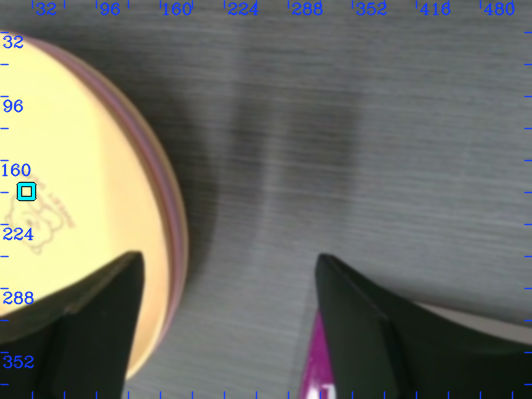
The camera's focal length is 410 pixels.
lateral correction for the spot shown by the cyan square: Left
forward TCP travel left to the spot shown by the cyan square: 7.4 centimeters
